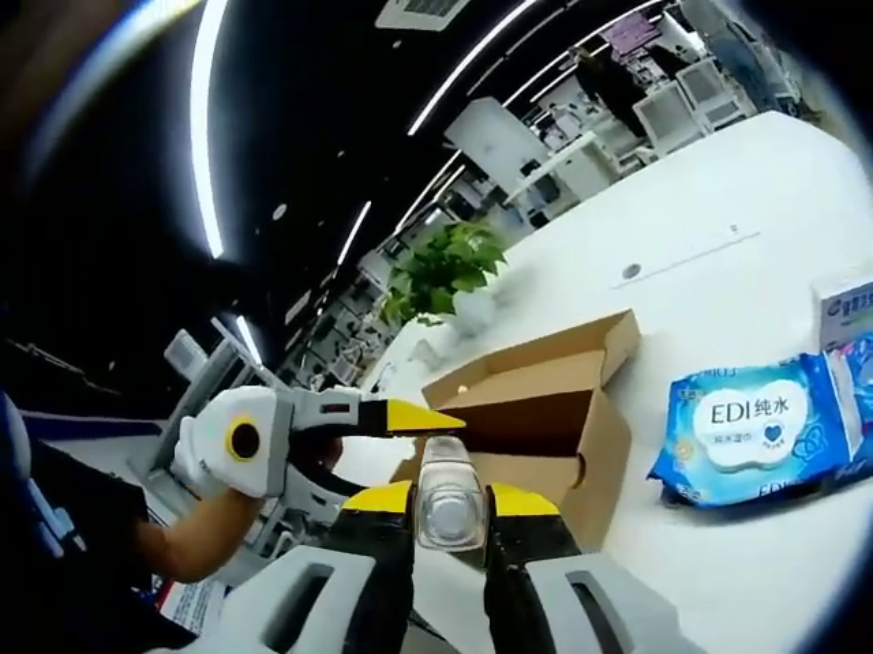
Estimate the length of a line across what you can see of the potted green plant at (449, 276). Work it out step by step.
Real size ≈ 22.6 cm
Edge pixels: (396, 265), (485, 285)
Size in the image = √((485 - 396)² + (285 - 265)²) = 91 px
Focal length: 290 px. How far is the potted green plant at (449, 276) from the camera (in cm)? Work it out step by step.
Depth = focal length · real size / size in the image = 290 · 22.6 / 91 = 72.0 cm
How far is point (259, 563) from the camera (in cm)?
138.8
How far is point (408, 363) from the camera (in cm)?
119.0
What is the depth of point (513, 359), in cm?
48.6
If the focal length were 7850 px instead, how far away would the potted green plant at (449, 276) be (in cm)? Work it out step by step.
Depth = focal length · real size / size in the image = 7850 · 22.6 / 91 = 1949.6 cm
